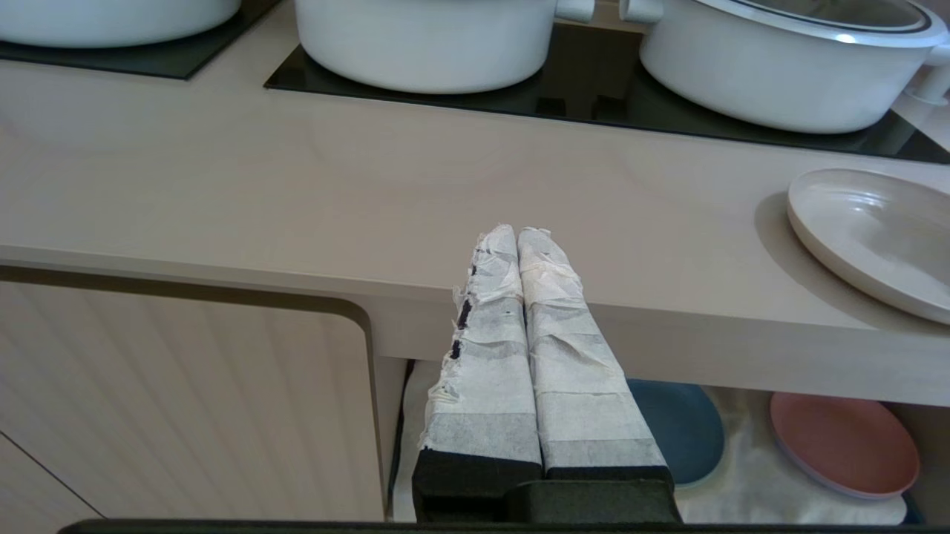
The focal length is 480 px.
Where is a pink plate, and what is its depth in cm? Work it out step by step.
Position in the image: (845, 445)
Endpoints: (777, 440), (918, 454)
Apparent size = sqrt((918 - 777)**2 + (454 - 440)**2) = 142 px
Actual size ~ 20.3 cm
Distance from the camera = focal length * actual size / apparent size = 480 * 20.3 / 142 = 68.6 cm
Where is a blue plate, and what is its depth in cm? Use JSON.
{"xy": [683, 429], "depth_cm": 74.3}
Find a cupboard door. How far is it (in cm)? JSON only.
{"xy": [178, 400], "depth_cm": 45.1}
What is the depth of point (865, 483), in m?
0.697
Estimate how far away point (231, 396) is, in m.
0.440
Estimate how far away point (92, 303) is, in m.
0.362
